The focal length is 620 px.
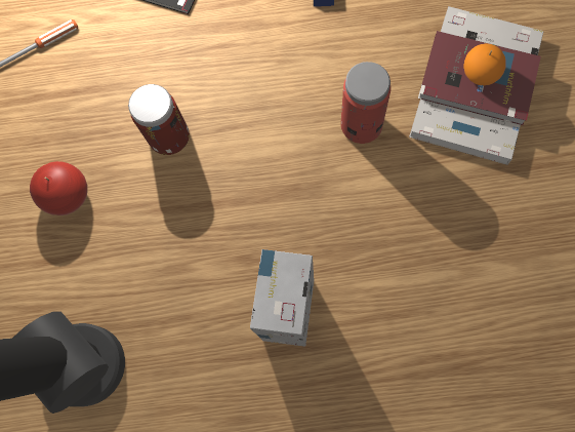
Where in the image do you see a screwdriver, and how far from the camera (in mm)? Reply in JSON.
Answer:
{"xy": [43, 41], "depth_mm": 1067}

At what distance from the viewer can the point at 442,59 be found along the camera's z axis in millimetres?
990

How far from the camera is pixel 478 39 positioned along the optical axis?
1.017m

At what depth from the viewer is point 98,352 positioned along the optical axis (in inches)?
35.18

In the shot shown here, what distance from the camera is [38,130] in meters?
1.038

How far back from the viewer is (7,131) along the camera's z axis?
1041mm

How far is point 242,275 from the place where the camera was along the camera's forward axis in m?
0.951

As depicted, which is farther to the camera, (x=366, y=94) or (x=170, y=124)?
(x=170, y=124)

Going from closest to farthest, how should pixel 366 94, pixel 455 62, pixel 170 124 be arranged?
pixel 366 94
pixel 170 124
pixel 455 62

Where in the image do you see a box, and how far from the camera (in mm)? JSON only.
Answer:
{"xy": [283, 298], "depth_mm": 759}

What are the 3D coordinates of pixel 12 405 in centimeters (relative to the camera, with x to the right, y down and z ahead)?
(-40.2, 27.8, 91.4)

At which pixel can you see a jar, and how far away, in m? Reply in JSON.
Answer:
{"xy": [365, 102], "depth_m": 0.863}

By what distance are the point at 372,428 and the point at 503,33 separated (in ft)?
2.188

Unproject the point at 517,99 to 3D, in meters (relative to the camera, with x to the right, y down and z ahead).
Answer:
(0.362, -0.184, 0.964)

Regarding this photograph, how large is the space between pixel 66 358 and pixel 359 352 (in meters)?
0.405

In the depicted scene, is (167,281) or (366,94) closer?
(366,94)

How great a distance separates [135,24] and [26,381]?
25.42 inches

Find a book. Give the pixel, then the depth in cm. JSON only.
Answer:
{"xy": [470, 95], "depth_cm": 97.0}

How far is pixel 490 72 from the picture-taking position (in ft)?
3.038

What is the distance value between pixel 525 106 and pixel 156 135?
22.54 inches

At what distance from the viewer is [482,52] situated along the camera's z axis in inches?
36.49
